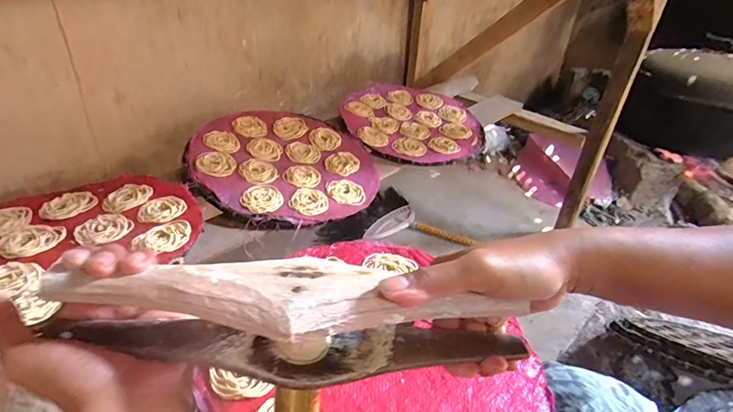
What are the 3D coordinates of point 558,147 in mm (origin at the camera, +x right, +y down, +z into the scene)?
(679, -209, 1480)

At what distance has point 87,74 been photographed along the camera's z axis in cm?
82.9

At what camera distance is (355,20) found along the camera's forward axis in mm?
1196

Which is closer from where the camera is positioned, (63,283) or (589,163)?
(63,283)

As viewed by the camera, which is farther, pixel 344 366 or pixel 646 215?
pixel 646 215

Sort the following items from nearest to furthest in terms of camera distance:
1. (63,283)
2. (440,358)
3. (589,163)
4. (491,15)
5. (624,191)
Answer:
(63,283)
(440,358)
(589,163)
(624,191)
(491,15)

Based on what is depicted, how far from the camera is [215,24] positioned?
0.940 meters

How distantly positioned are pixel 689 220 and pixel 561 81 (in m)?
0.787

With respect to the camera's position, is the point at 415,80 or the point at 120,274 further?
the point at 415,80

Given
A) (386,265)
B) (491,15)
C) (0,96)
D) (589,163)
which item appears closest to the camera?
(386,265)

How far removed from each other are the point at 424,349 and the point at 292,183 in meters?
0.534

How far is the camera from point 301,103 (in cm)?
118.5

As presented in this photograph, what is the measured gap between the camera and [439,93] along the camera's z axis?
1.158 m

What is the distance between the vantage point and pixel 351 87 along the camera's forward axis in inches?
50.67

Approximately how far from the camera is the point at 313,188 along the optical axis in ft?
2.539

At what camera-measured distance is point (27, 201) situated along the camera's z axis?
636mm

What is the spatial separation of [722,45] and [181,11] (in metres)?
1.631

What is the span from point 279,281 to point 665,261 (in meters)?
0.242

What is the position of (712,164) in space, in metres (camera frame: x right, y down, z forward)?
(1.252, -0.150, 1.511)

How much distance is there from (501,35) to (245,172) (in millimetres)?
835

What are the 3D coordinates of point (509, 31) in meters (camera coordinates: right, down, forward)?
(0.396, -0.483, 1.153)

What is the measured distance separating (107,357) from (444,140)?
0.838 metres

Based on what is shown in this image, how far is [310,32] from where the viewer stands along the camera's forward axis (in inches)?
43.66
